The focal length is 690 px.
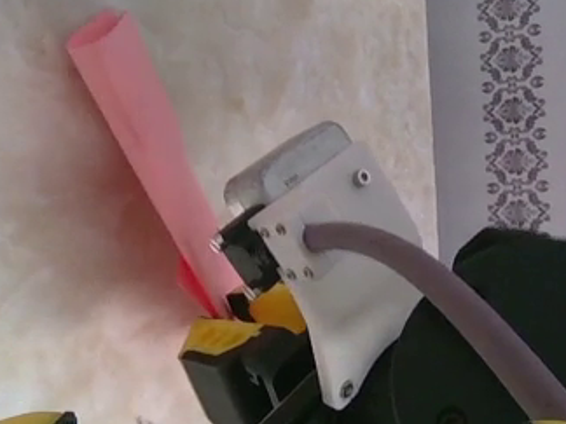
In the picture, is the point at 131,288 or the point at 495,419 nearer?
the point at 495,419

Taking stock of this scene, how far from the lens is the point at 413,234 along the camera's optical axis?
0.232 meters

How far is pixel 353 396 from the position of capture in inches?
8.82

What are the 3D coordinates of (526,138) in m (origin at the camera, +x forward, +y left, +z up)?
(0.778, -0.278, 0.084)

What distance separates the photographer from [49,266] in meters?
0.296

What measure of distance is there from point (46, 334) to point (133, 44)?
5.52 inches

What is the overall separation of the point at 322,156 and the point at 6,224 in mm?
139

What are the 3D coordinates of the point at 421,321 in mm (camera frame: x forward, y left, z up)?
(146, -29, -23)

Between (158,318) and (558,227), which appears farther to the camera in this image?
(558,227)

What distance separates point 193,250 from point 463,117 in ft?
1.791

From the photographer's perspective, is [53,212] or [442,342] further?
[53,212]

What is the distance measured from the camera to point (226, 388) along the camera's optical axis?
24.7cm

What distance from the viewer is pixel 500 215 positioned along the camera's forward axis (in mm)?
798

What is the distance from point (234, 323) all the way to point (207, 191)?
0.124m

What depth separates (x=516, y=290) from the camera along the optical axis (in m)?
0.139

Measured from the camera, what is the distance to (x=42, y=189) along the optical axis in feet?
0.960

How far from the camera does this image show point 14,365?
0.278 m

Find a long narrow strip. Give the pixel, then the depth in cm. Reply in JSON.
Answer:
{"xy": [131, 107], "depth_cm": 32.5}
